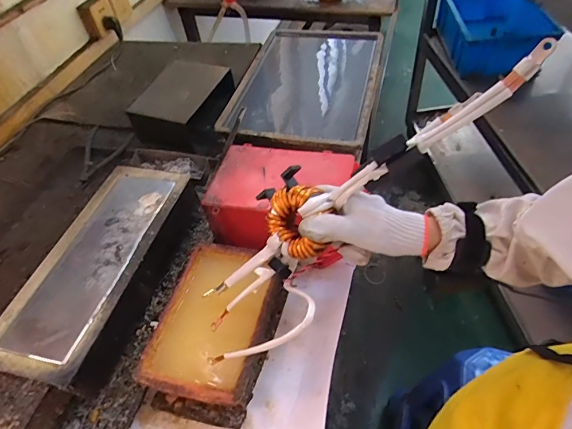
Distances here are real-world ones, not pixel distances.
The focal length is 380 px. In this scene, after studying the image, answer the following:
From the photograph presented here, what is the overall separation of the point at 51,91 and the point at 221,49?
0.482 meters

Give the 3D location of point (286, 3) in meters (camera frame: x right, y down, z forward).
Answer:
(0.005, -0.748, 1.353)

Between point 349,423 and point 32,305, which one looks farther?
point 349,423

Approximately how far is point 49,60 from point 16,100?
0.148 m

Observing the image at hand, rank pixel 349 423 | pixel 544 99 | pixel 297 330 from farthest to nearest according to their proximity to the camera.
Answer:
pixel 544 99, pixel 349 423, pixel 297 330

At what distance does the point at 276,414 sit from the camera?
1.538 feet

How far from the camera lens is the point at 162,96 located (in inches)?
31.95

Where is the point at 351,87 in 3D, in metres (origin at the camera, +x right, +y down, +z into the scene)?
(0.206, -0.395, 1.178)

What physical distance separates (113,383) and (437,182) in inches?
61.32

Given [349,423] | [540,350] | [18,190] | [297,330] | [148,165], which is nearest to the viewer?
[297,330]

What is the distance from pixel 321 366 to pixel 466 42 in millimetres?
1290

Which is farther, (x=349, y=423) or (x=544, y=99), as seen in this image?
(x=544, y=99)

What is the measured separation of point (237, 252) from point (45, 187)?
1.557ft

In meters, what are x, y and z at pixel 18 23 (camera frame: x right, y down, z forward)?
(-0.623, -0.446, 0.921)

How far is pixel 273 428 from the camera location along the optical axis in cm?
45.9

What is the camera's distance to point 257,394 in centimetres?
48.7

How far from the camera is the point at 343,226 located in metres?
0.376

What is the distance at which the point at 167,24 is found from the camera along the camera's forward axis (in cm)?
148.7

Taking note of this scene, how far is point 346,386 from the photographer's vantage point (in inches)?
48.85

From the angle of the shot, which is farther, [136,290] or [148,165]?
[148,165]

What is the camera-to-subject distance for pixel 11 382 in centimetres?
45.6

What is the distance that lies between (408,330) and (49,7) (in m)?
1.422

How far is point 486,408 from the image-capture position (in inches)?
17.35
